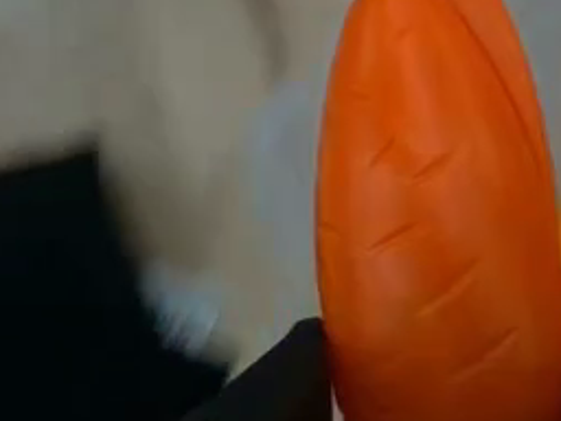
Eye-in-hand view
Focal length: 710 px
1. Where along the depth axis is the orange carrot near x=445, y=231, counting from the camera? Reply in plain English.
It's roughly 8.4 centimetres from the lens.
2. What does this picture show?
A bright orange, carrot-like object with short grooves on its surface is seen close up beside a dark gripper tip, against a blurry beige and grey background with a black shape on the left.
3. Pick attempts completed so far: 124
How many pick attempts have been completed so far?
So far, 124 pick attempts have been completed.
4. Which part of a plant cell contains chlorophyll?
The chloroplasts
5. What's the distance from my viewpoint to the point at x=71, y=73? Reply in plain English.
Its depth is about 32.7 centimetres.
